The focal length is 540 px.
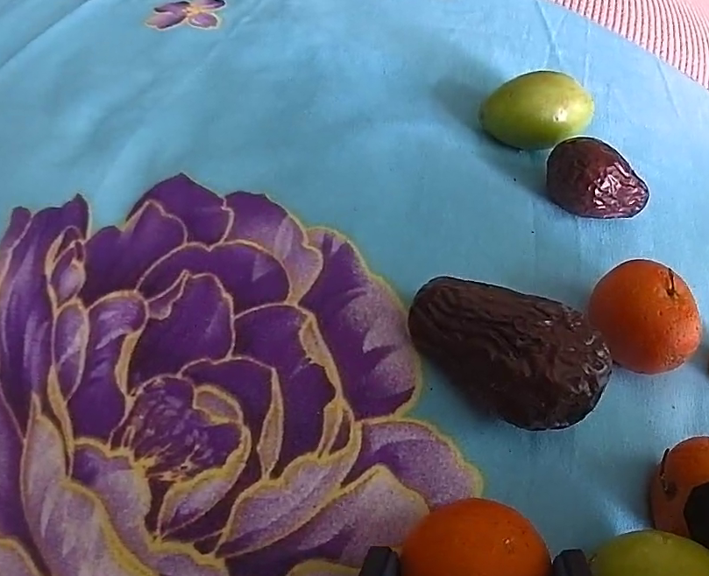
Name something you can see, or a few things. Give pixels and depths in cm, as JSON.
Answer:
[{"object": "bright blue flowered cloth", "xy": [284, 93], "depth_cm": 21.5}]

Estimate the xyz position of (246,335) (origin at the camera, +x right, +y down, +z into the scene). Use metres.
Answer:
(-0.029, 0.012, 0.144)

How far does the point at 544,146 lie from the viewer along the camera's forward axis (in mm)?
221

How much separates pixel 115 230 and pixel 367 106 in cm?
11.3

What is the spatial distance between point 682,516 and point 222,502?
4.85 inches

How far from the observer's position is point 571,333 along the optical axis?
5.08 inches

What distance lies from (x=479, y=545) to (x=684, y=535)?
0.228ft

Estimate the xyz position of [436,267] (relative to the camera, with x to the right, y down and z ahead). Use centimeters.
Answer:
(2.6, -0.7, 17.1)

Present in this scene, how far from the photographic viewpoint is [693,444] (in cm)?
12.8

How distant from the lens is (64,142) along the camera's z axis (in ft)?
0.595

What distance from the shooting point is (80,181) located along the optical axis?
6.71 inches

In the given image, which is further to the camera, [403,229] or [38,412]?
[403,229]

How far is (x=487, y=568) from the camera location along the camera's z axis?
9.6 cm

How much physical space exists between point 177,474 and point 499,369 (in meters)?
0.084

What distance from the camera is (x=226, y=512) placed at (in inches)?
4.60

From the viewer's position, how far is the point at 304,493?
0.123m

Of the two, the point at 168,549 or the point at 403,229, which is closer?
the point at 168,549

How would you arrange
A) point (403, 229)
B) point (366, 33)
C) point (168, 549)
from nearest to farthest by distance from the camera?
point (168, 549) → point (403, 229) → point (366, 33)
